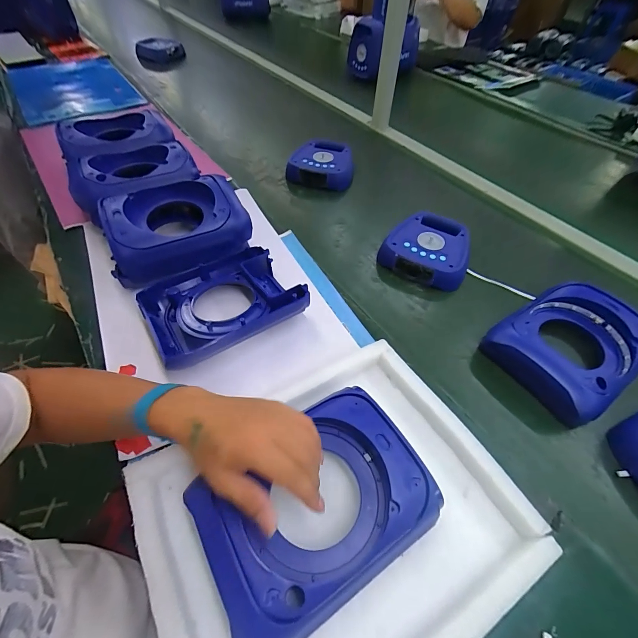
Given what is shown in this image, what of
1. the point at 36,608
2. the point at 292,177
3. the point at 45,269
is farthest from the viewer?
the point at 45,269

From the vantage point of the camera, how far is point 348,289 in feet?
1.94

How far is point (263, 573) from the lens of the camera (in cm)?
27.5

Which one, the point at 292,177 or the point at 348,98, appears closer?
the point at 292,177

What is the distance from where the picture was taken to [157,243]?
20.30 inches

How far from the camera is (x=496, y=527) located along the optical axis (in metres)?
0.35

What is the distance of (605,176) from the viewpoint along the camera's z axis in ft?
3.68

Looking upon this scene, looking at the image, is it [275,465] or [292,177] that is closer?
[275,465]

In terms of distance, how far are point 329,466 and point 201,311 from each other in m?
0.34

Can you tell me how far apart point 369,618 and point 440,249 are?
552 millimetres

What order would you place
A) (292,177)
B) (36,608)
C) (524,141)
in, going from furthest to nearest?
(524,141), (292,177), (36,608)

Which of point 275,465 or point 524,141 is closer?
point 275,465

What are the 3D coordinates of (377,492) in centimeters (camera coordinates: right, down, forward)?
(6.1, 18.2, 34.1)

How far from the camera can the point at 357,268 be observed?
0.63 meters

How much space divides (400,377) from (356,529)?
19.0 cm

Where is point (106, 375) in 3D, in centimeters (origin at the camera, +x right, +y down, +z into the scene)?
(-24.7, 6.6, 37.7)

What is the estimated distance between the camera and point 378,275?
0.62 metres

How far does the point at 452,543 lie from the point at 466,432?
0.383 ft

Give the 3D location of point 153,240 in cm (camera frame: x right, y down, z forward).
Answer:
(-26.1, -12.4, 51.3)

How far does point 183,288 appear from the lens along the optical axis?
54.7 cm

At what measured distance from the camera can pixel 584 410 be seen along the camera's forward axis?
17.34 inches

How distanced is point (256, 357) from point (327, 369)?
0.368 ft

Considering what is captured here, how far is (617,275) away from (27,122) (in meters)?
1.69
